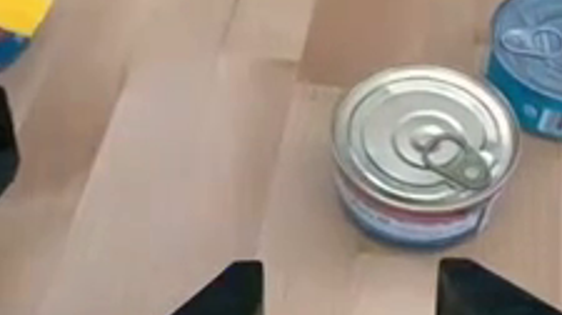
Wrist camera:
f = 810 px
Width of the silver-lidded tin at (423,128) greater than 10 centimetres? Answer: No
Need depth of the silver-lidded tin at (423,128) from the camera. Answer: As far as I can tell, the silver-lidded tin at (423,128) is 37.1 centimetres from the camera.
